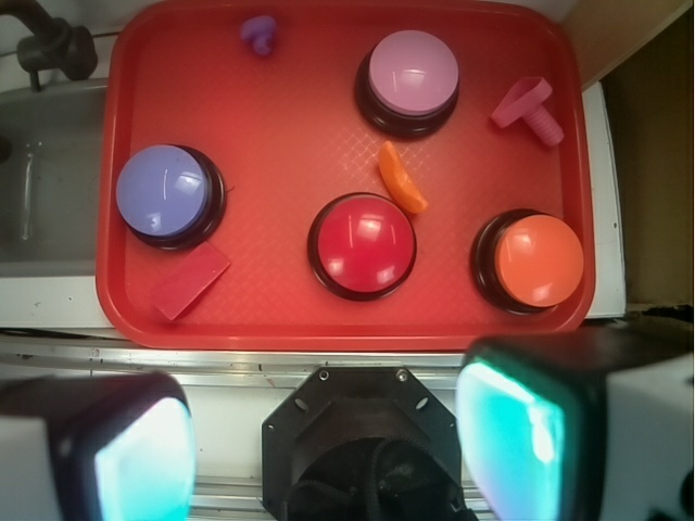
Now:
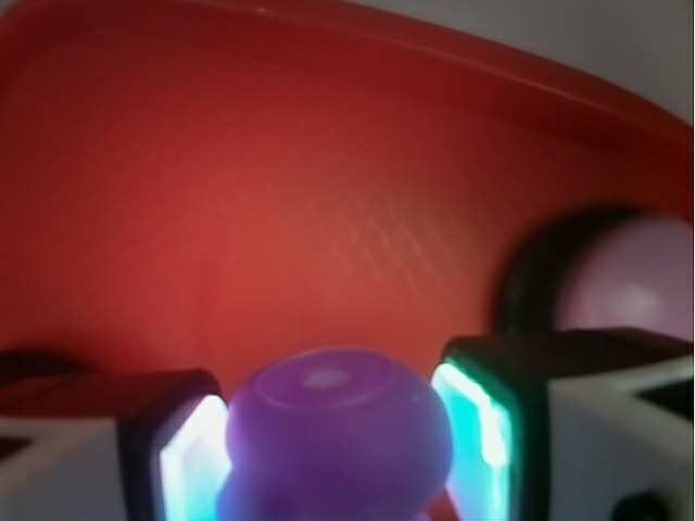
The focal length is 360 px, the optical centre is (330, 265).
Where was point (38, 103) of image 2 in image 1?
[160, 61]
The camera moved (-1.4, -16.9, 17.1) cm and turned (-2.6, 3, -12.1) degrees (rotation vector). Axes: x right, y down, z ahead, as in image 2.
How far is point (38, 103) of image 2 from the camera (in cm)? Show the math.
Match in image 1: (160, 61)
Lens distortion: too large to triangulate
Depth by eye ~ 12.9 cm
